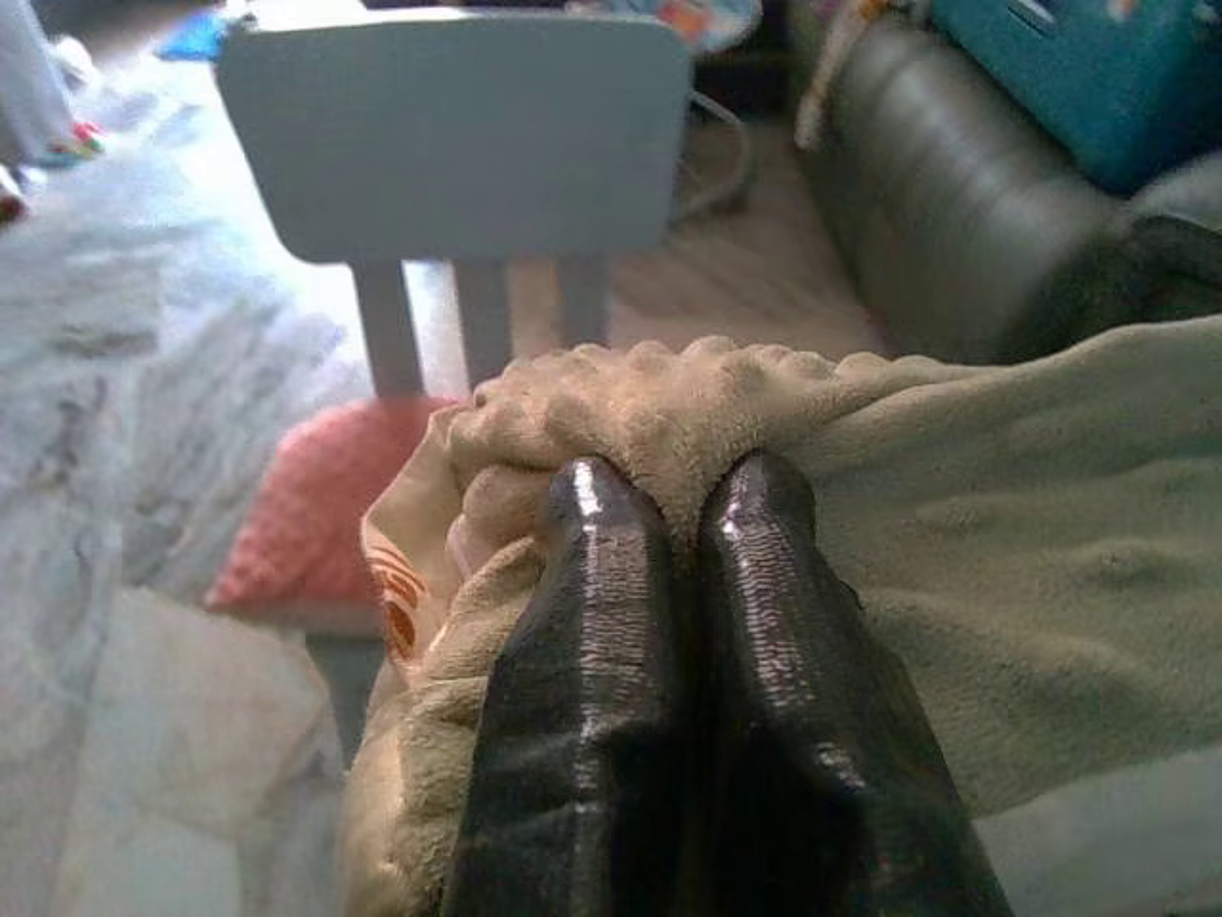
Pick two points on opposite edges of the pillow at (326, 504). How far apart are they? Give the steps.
Actual size ≈ 18.2 cm
Opposite edges: (290, 625), (357, 402)
Apparent size = √((357 - 290)² + (625 - 402)²) = 233 px
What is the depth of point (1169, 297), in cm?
65.8
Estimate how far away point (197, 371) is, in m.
1.281
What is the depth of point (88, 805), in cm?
81.6
